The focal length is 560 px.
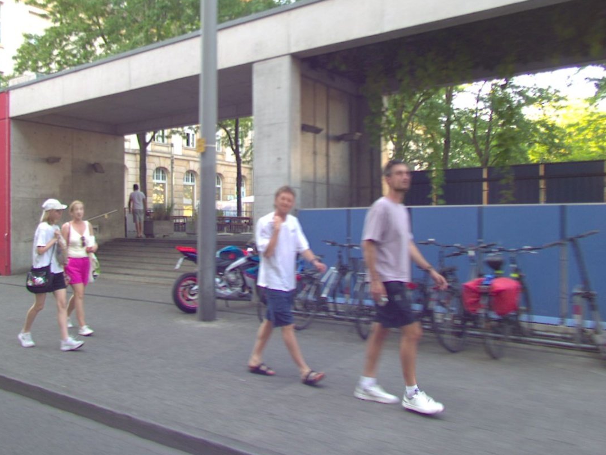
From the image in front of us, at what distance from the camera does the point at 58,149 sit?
15701 millimetres

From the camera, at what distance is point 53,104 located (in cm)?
1325

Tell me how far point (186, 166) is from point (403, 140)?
39.8 m

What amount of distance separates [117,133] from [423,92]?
36.9 ft

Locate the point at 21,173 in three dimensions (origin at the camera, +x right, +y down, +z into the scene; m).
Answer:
(-7.75, -1.45, 14.67)

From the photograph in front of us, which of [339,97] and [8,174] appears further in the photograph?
[8,174]

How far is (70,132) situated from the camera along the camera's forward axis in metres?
16.0

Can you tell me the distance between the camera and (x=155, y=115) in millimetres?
15806

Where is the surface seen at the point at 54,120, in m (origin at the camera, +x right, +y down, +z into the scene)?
(-7.20, -3.00, 15.54)

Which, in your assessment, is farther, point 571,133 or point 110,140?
point 571,133

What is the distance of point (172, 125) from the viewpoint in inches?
631

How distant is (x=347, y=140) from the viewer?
12.2 m

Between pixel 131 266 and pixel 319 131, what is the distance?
6362 millimetres

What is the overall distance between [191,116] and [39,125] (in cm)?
432

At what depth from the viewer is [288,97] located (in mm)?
9561

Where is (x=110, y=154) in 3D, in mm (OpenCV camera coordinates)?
(-6119, -2257, 17258)

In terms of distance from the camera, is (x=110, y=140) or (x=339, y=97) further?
(x=110, y=140)

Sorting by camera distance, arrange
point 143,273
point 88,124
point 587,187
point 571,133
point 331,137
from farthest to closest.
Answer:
point 571,133
point 88,124
point 143,273
point 331,137
point 587,187

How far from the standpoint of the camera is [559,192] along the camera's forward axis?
1100cm

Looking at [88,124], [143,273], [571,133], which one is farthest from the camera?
[571,133]

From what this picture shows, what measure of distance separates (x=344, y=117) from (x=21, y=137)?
8953 mm

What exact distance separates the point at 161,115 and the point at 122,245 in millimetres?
4007

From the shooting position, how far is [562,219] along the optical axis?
7466 millimetres
